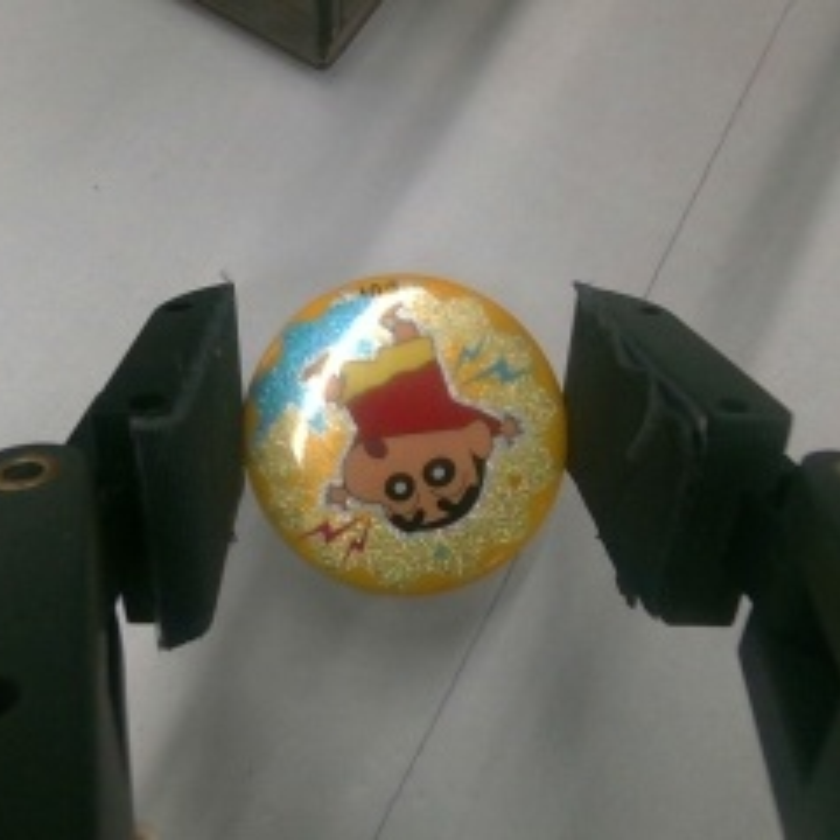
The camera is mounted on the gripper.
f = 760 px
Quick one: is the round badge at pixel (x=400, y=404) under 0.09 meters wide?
yes

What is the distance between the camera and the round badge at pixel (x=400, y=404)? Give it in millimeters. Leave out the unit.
94

